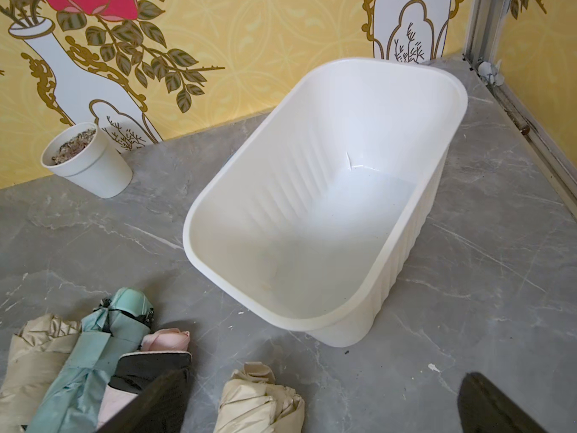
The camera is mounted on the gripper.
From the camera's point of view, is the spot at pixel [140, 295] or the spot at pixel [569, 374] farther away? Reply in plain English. Of the spot at pixel [569, 374] and the spot at pixel [140, 295], the camera is farther from the spot at pixel [140, 295].
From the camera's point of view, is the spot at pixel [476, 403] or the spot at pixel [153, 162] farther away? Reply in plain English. Of the spot at pixel [153, 162] and the spot at pixel [476, 403], the camera is farther from the spot at pixel [153, 162].
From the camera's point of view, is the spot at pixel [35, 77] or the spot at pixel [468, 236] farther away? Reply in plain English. Of the spot at pixel [468, 236] and the spot at pixel [35, 77], the camera is farther from the spot at pixel [35, 77].
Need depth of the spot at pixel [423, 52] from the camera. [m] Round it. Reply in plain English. The spot at pixel [423, 52] sits 0.49m from the camera.
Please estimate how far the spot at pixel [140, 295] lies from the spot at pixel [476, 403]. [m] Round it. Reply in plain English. The estimated distance from the spot at pixel [476, 403] to the spot at pixel [140, 295] is 0.36m.
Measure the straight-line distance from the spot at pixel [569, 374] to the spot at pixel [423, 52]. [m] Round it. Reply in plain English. The distance from the spot at pixel [569, 374] to the spot at pixel [423, 52] is 0.47m.
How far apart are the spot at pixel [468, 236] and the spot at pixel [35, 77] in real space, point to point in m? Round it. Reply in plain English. The vector from the spot at pixel [468, 236] to the spot at pixel [35, 77] has a length of 0.68m.
